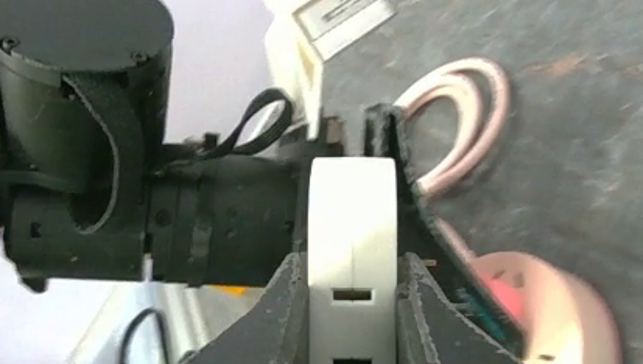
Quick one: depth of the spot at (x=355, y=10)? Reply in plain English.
The camera is separated from the spot at (x=355, y=10) by 278 millimeters.
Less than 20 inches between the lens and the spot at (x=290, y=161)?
yep
